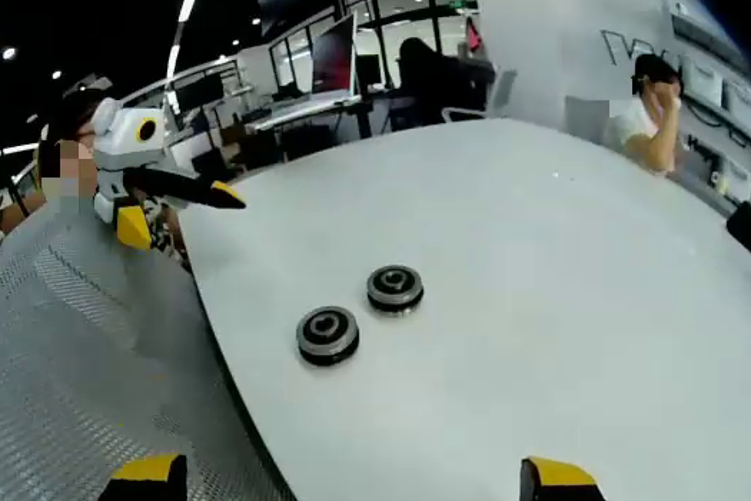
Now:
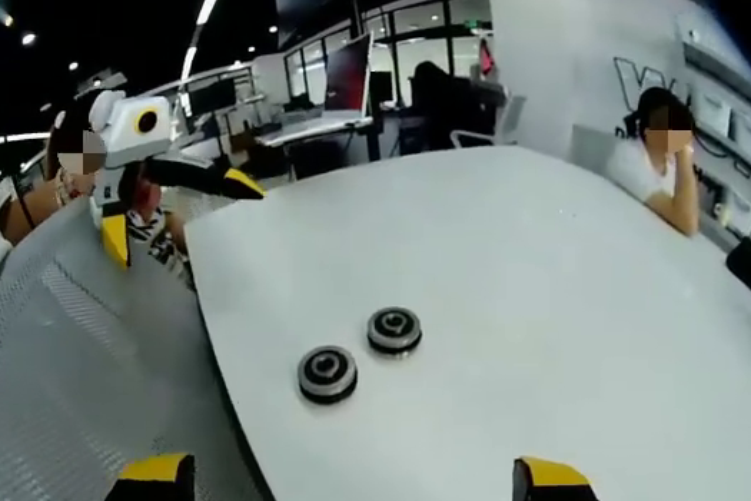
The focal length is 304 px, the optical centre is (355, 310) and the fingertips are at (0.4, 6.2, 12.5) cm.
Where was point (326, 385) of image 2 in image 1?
[326, 345]
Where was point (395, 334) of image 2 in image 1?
[395, 290]
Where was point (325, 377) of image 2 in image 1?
[324, 336]
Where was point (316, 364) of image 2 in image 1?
[315, 324]
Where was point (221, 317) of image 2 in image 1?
[217, 292]
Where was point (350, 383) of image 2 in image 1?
[352, 342]
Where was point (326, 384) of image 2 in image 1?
[326, 343]
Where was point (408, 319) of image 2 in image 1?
[408, 276]
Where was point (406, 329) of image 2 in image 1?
[407, 286]
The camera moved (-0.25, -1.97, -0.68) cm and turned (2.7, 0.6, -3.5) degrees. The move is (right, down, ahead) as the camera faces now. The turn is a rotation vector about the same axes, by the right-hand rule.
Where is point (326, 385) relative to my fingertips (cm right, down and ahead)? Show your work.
Same point in image 1: (326, 345)
Lens distortion: too large to triangulate
Depth: about 19.8 cm
Right of the camera = (x - centre x) * depth / focal length = (326 - 355) * 19.8 / 304 = -1.9 cm
Down from the camera = (y - centre y) * depth / focal length = (385 - 310) * 19.8 / 304 = 4.9 cm
From the fingertips = (right, down, depth) - fingertips = (-1.9, 4.9, 19.8) - (0.4, 6.2, 12.5) = (-2.3, -1.3, 7.3) cm
Would closing now pinch that exact spot? no
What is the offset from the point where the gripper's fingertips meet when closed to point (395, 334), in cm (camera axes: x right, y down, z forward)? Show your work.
Same point in image 1: (395, 290)
Lens distortion: small
Corrected for the turn = (395, 290) rotated by (-2.7, -0.6, 3.5) degrees = (392, 307)
Parallax in y = 307 - 334 = -27 px
Pixels from centre = 307 - 310 = -3 px
Depth = (focal length * move down - pixels from centre * move ahead) / parallax = (304 * (-1.97) - (-3) * (-0.68)) / (-27) = (-598.88 - 2.04) / (-27) = -600.92 / (-27) = 22.3 cm
Right of the camera = (x - centre x) * depth / focal length = (395 - 355) * 22.3 / 304 = 2.9 cm
Down from the camera = (y - centre y) * depth / focal length = (334 - 310) * 22.3 / 304 = 1.8 cm
From the fingertips = (right, down, depth) - fingertips = (2.9, 1.8, 22.3) - (0.4, 6.2, 12.5) = (2.5, -4.4, 9.8) cm
Would closing now pinch that exact spot? no
